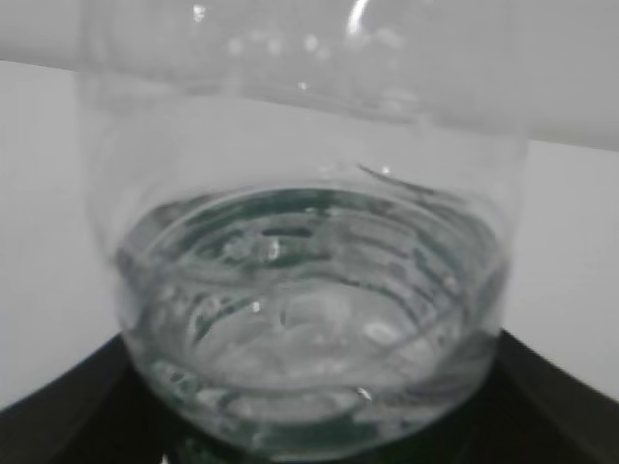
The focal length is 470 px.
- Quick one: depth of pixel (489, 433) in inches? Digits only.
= 3.3
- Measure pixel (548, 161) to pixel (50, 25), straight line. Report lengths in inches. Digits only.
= 18.6
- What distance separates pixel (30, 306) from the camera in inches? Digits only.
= 7.7
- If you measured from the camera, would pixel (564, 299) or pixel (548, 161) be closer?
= pixel (564, 299)
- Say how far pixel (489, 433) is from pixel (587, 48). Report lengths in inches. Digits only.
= 11.4
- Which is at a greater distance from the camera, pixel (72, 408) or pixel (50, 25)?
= pixel (50, 25)
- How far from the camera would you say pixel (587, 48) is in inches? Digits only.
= 11.6
